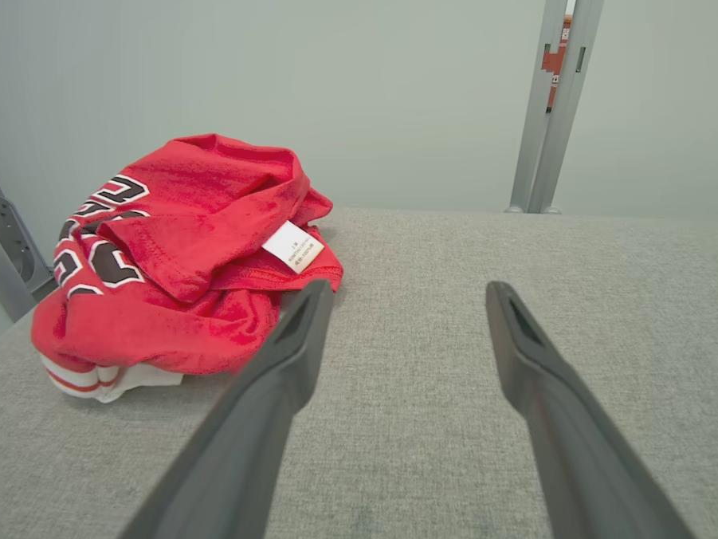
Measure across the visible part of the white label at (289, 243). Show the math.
Real size ≈ 3.1 cm
Endpoints: (275, 233), (313, 261)
Size in the image = √((313 - 275)² + (261 - 233)²) = 47 px
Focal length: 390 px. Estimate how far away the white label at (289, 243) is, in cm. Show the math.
Depth = focal length × real size / size in the image = 390 × 3.1 / 47 = 25.7 cm
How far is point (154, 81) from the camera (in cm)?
59.6
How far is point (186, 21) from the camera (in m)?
0.552
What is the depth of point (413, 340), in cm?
23.3
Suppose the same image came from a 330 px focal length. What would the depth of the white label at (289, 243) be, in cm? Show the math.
Depth = focal length × real size / size in the image = 330 × 3.1 / 47 = 21.8 cm
